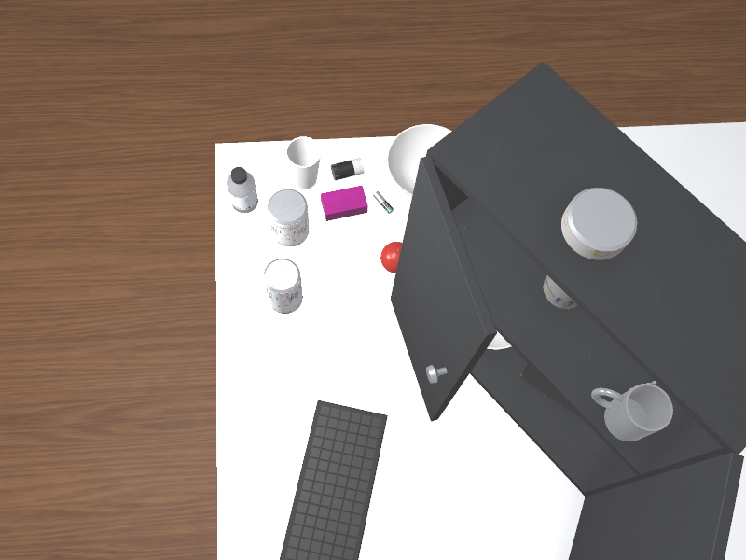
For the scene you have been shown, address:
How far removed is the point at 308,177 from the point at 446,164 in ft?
1.880

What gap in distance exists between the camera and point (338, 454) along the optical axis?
1.343m

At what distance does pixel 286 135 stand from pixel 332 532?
5.211 feet

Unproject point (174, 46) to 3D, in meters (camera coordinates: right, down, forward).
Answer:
(-0.699, -0.823, 2.683)

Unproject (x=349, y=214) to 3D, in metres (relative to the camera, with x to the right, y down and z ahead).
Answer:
(-0.047, -0.131, 1.519)

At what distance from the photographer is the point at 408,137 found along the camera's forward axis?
5.144ft

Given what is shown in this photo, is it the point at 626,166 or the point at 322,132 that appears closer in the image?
the point at 626,166

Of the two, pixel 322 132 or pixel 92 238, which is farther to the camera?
pixel 322 132

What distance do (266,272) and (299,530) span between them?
448 mm

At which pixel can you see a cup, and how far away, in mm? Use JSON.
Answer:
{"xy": [303, 156], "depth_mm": 1521}

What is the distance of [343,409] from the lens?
1.375 meters

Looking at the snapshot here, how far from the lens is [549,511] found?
134.2 centimetres

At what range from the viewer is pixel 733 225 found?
1.567 m

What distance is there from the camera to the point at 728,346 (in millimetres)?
899

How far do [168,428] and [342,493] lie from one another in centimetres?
103.7

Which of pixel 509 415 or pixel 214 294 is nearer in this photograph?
pixel 509 415

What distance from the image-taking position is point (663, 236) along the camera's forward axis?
3.109 ft

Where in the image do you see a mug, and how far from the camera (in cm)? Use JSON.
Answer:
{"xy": [642, 409], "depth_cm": 113.1}

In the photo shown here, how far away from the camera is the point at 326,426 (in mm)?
1362
